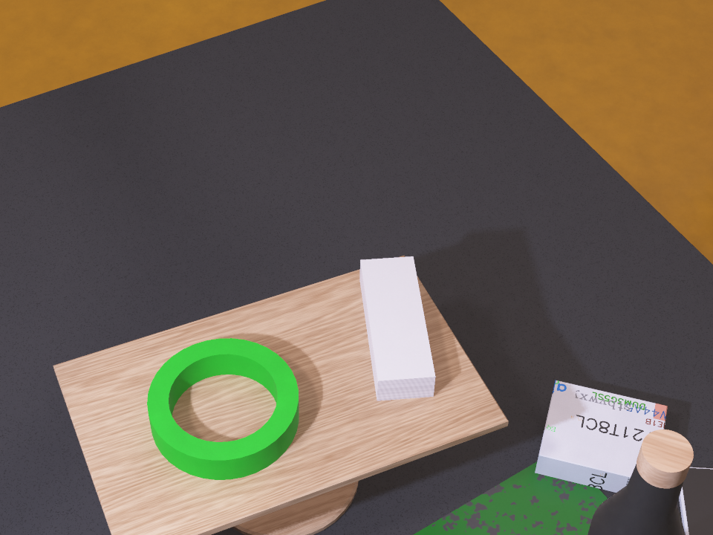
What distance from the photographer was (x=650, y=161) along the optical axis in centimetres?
262.8

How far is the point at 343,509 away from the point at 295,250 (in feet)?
0.924

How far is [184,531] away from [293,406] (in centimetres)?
11.3

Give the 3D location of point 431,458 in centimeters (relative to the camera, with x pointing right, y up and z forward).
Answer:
(6.0, -15.3, 99.9)

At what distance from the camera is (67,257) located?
3.739 ft

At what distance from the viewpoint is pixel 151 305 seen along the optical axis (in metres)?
1.103

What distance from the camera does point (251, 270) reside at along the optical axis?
1133mm

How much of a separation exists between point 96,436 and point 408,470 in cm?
25.3

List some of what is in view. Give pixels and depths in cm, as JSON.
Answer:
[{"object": "block", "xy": [396, 329], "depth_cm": 91.9}]

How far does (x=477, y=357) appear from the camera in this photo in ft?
3.508

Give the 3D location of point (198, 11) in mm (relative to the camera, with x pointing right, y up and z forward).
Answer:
(-373, 604, 2954)

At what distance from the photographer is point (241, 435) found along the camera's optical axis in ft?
2.894

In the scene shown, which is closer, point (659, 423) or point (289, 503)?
point (289, 503)

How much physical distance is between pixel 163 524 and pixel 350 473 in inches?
5.16

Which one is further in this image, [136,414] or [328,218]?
[328,218]

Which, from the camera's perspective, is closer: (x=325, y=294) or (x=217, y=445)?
(x=217, y=445)

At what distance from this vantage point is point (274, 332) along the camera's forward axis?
94.6 centimetres

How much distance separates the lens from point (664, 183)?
2583 mm
